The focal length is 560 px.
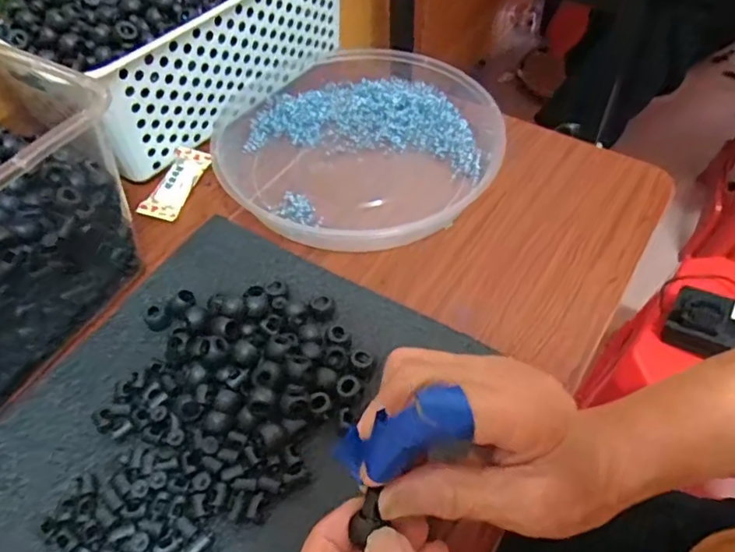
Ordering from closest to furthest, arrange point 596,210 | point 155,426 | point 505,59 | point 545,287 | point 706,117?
point 155,426 → point 545,287 → point 596,210 → point 706,117 → point 505,59

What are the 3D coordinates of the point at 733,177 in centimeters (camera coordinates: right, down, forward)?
(81.2, -21.8, 124.9)

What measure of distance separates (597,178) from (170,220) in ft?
1.158

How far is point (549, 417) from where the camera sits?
0.215 meters

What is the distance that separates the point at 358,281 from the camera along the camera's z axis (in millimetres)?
415

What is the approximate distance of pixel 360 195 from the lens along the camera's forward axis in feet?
1.549

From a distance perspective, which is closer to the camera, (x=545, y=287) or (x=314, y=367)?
(x=314, y=367)

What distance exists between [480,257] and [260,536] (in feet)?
0.801

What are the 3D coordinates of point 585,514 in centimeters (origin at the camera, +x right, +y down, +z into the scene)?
(9.0, 9.8, 23.2)

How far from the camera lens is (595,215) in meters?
0.446

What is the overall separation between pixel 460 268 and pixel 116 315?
247mm

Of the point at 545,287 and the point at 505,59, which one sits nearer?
the point at 545,287

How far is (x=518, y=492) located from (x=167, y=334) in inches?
9.69

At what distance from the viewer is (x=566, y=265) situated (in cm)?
42.1

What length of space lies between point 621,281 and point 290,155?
0.289 metres

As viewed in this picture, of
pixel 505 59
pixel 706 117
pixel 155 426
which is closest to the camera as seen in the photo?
pixel 155 426

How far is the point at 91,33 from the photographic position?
42.8cm

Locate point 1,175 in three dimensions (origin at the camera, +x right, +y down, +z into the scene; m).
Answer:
(-0.182, -0.050, 0.279)

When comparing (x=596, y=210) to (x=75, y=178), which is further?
(x=596, y=210)

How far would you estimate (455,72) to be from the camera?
50.9cm

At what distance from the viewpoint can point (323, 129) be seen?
509 mm

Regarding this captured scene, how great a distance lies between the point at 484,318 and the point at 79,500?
268 mm

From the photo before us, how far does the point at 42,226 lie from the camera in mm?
341
